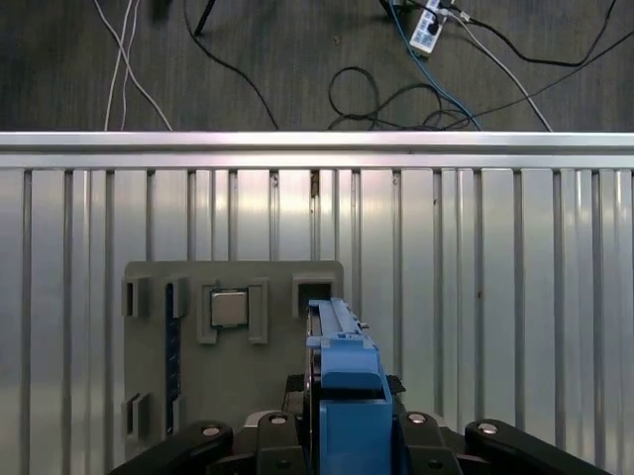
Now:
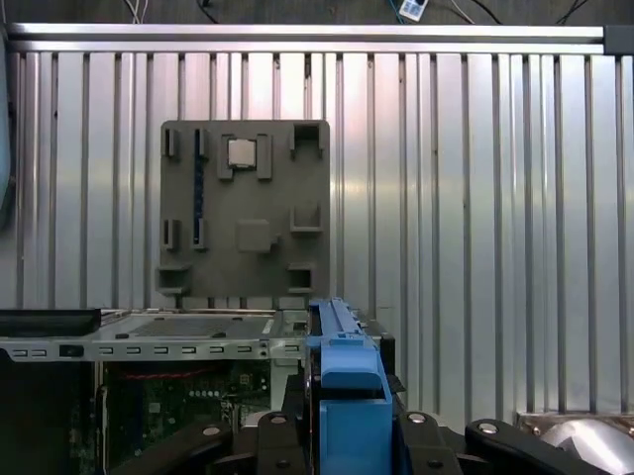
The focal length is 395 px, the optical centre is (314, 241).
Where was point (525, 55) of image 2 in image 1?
[593, 170]
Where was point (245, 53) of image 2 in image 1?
[233, 170]
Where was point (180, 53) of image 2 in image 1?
[149, 170]
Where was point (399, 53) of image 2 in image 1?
[433, 169]
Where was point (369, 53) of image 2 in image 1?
[394, 169]
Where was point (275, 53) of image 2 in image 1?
[273, 170]
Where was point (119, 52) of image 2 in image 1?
[70, 169]
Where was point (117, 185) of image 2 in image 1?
[69, 343]
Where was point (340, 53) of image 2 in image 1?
[357, 169]
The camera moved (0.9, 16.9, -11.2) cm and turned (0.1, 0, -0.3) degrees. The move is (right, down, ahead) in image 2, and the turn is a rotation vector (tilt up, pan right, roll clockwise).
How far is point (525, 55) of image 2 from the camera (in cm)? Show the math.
Match in image 1: (593, 170)
Lens distortion: small
Corrected for the turn = (593, 170) rotated by (-0.1, 0, 0.3) degrees = (593, 172)
Shift in y = 172 - 55 = 117 px
Pixels from centre = 172 - 241 = -69 px
Depth = (focal length * move down - pixels from centre * move ahead) / shift = (395 * 16.9 - (-69) * (-11.2)) / 117 = (6675.5 - 772.8) / 117 = 5902.7 / 117 = 50.5 cm
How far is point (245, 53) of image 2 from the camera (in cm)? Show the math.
Match in image 1: (233, 170)
Lens distortion: small
Corrected for the turn = (233, 170) rotated by (-0.1, 0, 0.3) degrees = (233, 170)
Shift in y = 170 - 53 = 117 px
Pixels from centre = 170 - 241 = -71 px
Depth = (focal length * move down - pixels from centre * move ahead) / shift = (395 * 16.9 - (-71) * (-11.2)) / 117 = (6675.5 - 795.2) / 117 = 5880.3 / 117 = 50.3 cm
